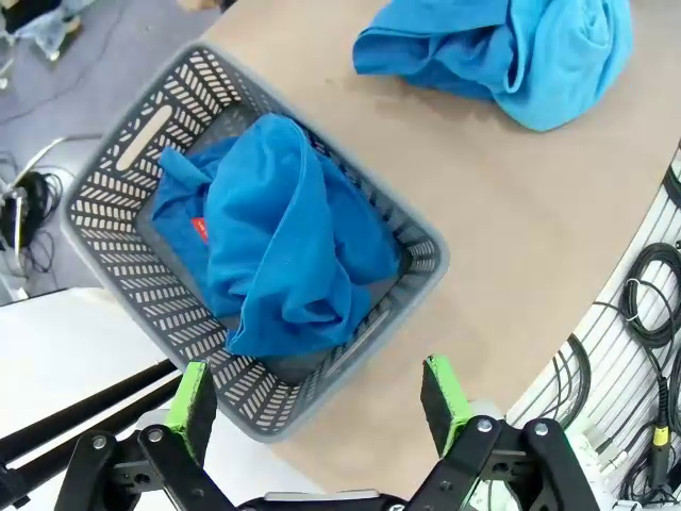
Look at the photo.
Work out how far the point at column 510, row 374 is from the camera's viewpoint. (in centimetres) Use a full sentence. In camera coordinates, the point at column 510, row 374 has a depth of 39.7 cm.
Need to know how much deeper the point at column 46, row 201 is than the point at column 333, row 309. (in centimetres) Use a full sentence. The depth of the point at column 46, row 201 minus the depth of the point at column 333, row 309 comes out to 102.6 cm.
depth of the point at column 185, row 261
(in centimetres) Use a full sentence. Relative to the camera, the point at column 185, row 261 sits at a depth of 41.3 cm.
